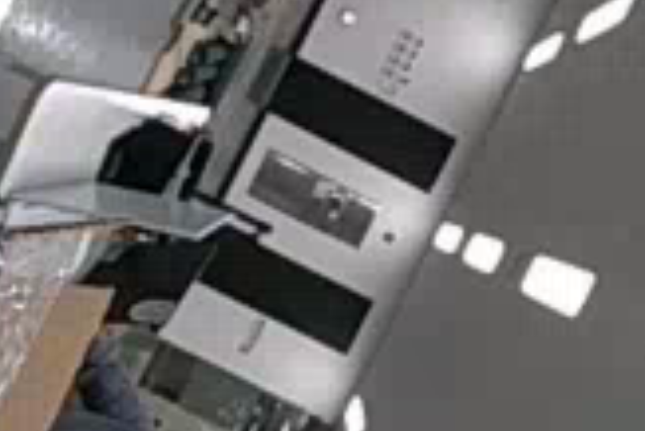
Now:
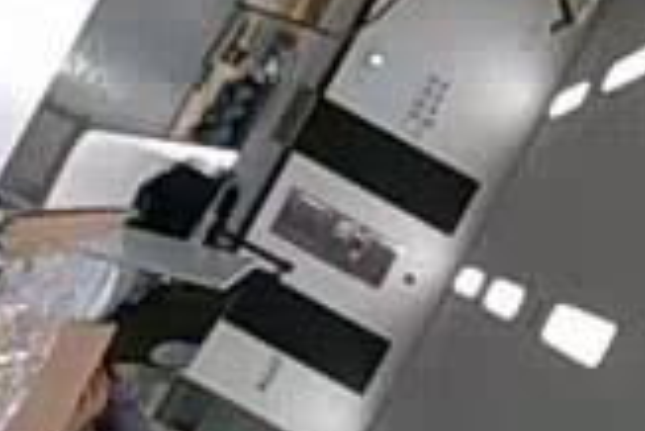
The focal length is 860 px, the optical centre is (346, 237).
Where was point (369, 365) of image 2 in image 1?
[352, 325]
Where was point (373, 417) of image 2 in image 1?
[357, 376]
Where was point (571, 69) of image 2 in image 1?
[545, 20]
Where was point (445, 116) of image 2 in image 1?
[419, 72]
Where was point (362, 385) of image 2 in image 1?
[345, 345]
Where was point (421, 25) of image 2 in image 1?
out of view
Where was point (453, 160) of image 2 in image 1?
[429, 116]
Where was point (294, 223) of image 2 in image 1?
[272, 185]
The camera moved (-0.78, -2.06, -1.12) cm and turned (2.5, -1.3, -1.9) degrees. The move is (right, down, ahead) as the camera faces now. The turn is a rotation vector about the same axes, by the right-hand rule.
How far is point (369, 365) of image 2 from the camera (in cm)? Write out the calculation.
Same point in image 1: (352, 325)
Lens distortion: small
With the camera's turn undone = (352, 325) rotated by (-2.5, 1.3, 1.9) degrees = (368, 364)
Parallax in x = 368 − 369 = -1 px, too small to triangulate
Depth ≈ 877.8 cm
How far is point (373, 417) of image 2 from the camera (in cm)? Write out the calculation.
Same point in image 1: (357, 376)
Lens distortion: small
With the camera's turn undone = (357, 376) rotated by (-2.5, 1.3, 1.9) degrees = (371, 415)
Parallax in x = 371 − 373 = -2 px, too small to triangulate
Depth ≈ 899.6 cm
